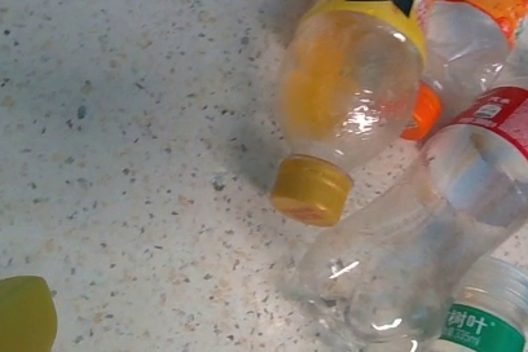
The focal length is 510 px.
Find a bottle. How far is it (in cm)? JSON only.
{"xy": [353, 60], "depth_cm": 20.5}
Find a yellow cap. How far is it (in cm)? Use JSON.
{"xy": [311, 189], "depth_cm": 19.4}
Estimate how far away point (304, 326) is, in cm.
22.5
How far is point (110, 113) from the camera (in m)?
0.206
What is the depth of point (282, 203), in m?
0.201
